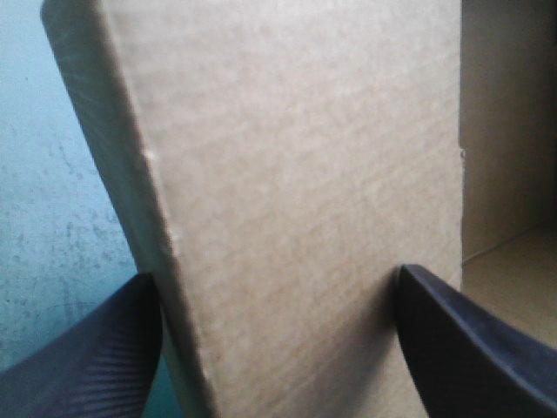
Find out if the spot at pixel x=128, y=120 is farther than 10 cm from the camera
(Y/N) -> N.
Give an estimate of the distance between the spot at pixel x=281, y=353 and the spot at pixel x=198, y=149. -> The direct distance between the spot at pixel x=281, y=353 and the spot at pixel x=198, y=149 works out to 5.0 cm.
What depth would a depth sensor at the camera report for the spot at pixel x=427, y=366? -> From the lens, the spot at pixel x=427, y=366 is about 10.1 cm away.
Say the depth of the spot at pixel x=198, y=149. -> The camera is separated from the spot at pixel x=198, y=149 by 7.6 cm.
